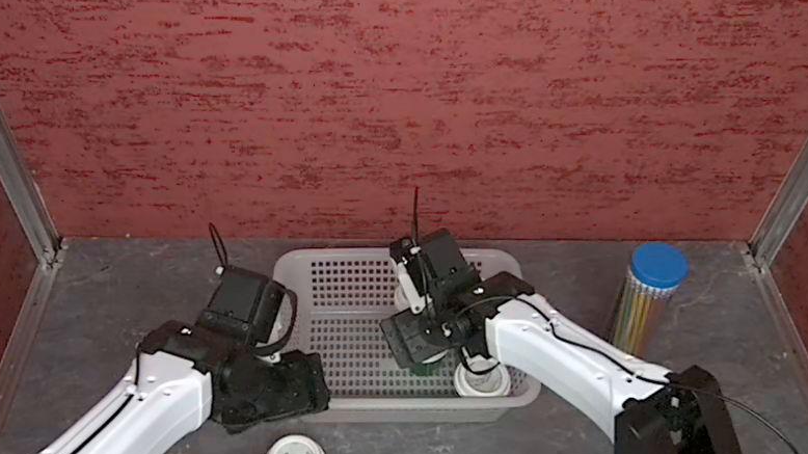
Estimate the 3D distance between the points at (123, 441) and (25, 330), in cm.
75.0
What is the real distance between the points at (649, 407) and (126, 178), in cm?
89.2
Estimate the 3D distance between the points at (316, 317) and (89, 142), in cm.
42.7
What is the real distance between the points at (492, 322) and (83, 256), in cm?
77.3
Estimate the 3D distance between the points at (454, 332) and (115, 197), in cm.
70.2
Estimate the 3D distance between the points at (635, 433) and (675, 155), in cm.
70.4
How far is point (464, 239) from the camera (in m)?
1.27
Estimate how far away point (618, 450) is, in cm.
59.2
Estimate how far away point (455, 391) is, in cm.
97.0
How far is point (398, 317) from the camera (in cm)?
91.6
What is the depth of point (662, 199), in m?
1.20
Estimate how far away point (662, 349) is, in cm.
110.9
